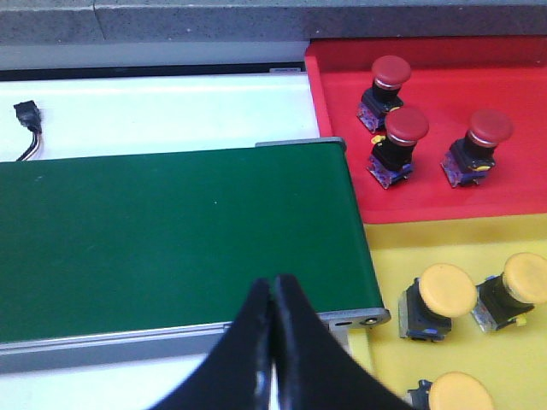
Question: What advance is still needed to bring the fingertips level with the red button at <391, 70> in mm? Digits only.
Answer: 328

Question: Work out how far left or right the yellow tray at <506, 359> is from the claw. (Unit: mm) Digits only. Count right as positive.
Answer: +180

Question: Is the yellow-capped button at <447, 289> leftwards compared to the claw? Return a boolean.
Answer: False

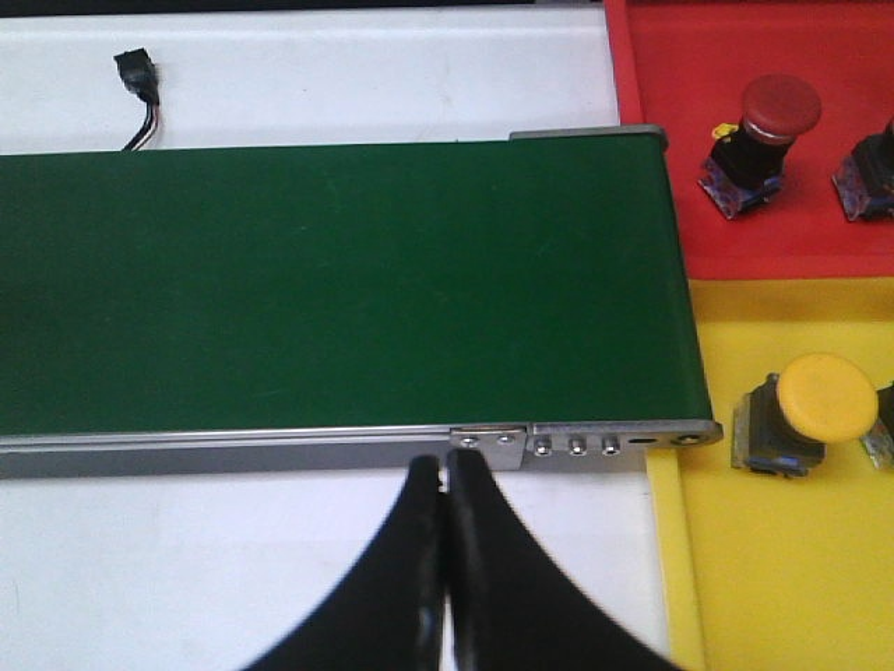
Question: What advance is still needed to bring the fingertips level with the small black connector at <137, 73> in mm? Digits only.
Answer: 379

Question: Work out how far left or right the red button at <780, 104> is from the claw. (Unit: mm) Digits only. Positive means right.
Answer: +161

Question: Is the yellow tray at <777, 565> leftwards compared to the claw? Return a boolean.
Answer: False

